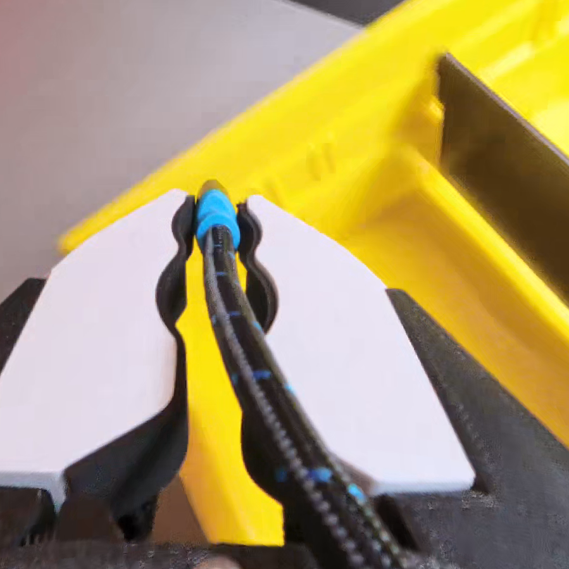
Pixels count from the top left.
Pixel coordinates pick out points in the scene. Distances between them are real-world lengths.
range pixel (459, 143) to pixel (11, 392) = 6.8in.
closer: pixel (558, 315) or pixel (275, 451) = Pixel (275, 451).
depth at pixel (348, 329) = 3.5in.
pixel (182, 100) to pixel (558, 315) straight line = 8.4in.
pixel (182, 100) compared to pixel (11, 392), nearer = Pixel (11, 392).
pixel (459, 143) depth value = 7.5in.
